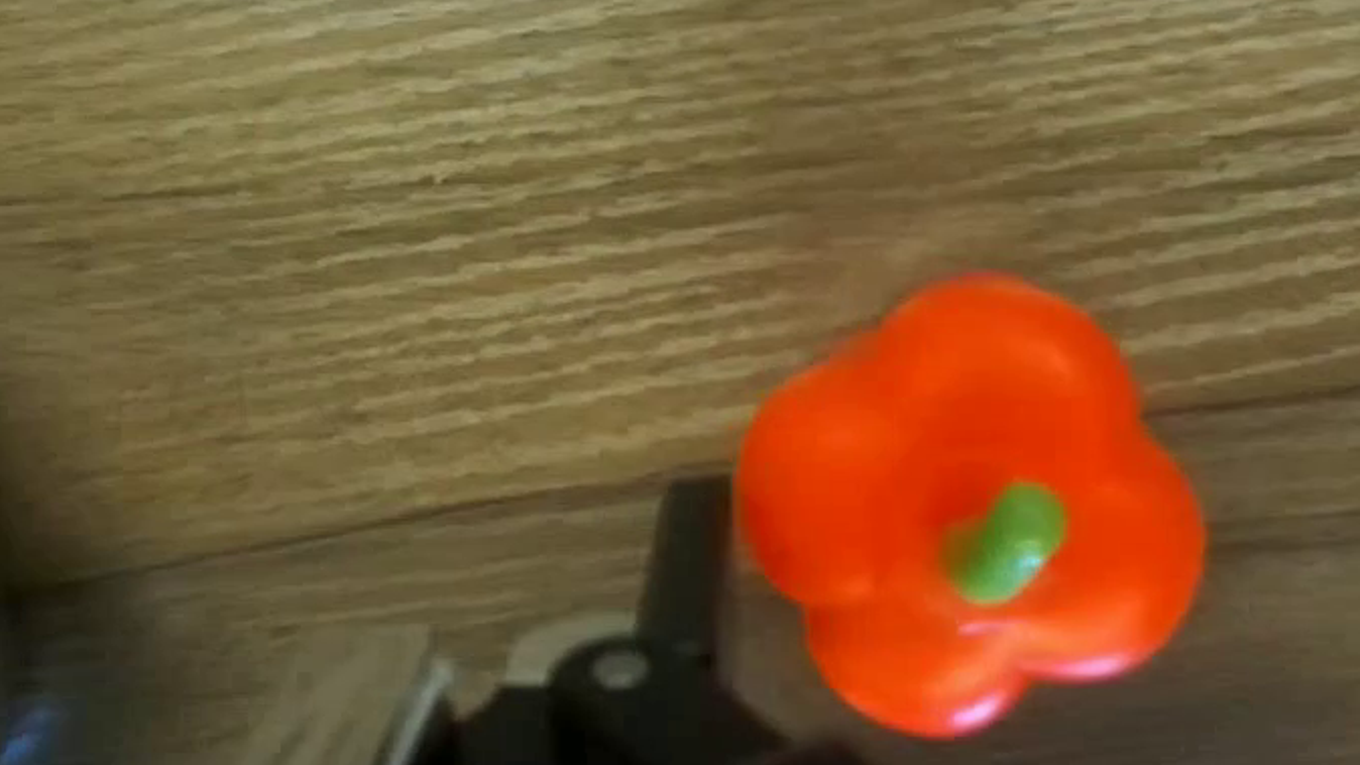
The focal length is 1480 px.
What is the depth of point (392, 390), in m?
0.22
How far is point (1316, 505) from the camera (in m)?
0.22
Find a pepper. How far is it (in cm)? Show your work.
Location: (951, 443)
Opposite edges: (871, 330), (1055, 682)
Size in the image = sqrt((1055 - 871)**2 + (682 - 330)**2) = 397 px
True size ~ 4.7 cm
Depth = focal length * true size / size in the image = 1480 * 4.7 / 397 = 17.5 cm
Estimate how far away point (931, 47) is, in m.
0.20
